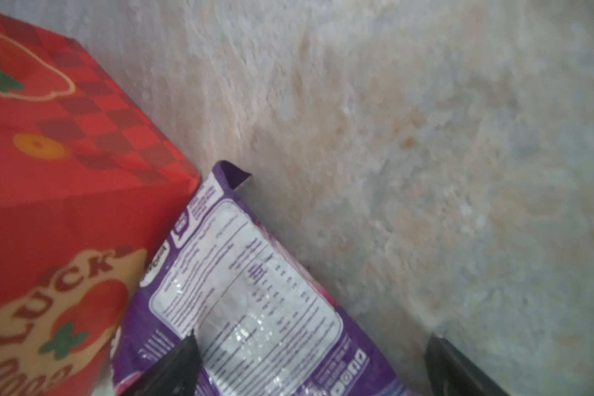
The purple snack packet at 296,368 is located 1.5 cm from the end effector's fingertips.
